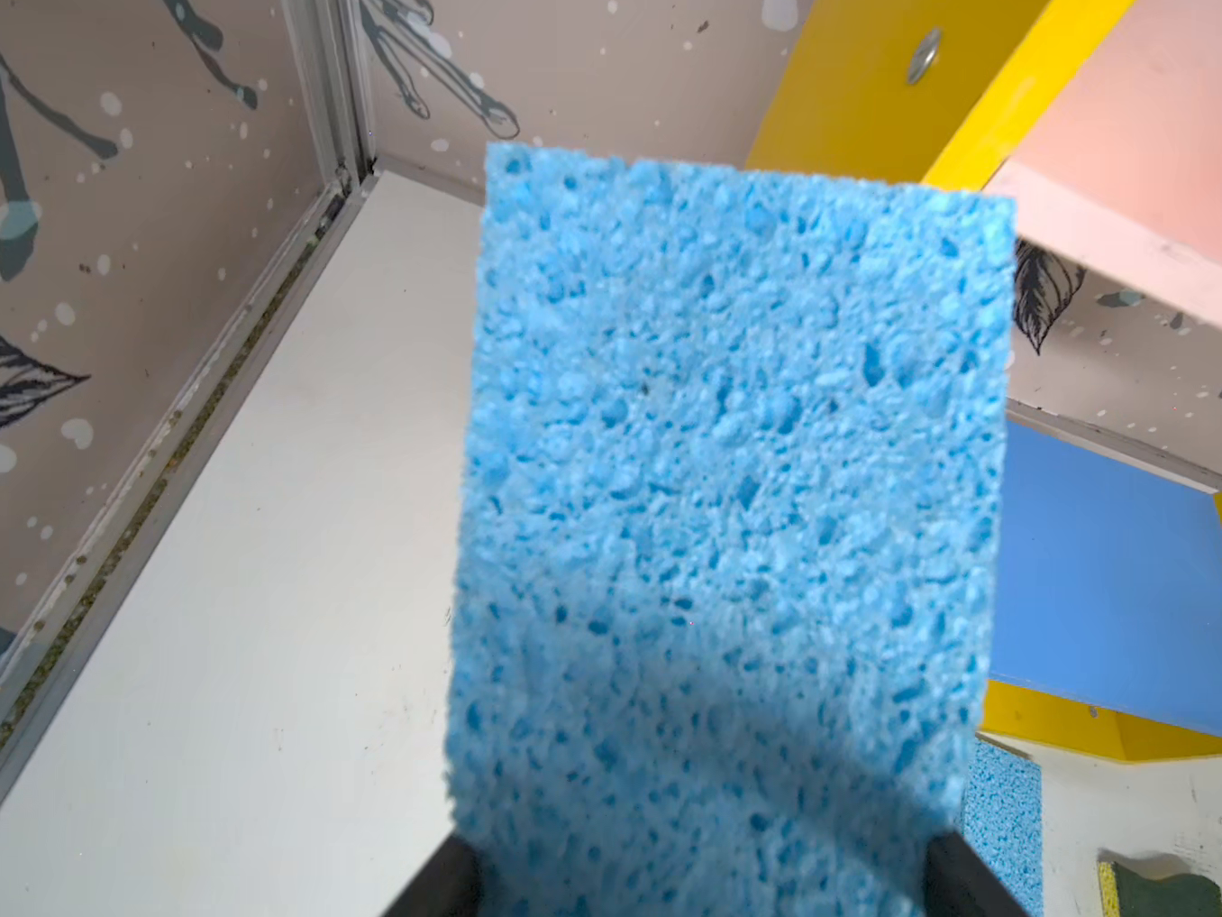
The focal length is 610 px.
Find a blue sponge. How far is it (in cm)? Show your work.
Pixel: (728, 573)
Edges: (457, 586), (989, 624)
Apparent size = sqrt((989 - 457)^2 + (624 - 586)^2) = 533 px
Physical size ≈ 6.9 cm
Distance from the camera = focal length * physical size / apparent size = 610 * 6.9 / 533 = 7.9 cm
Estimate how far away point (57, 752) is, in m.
0.34
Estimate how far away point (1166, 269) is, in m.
0.14
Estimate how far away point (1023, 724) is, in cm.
54.0
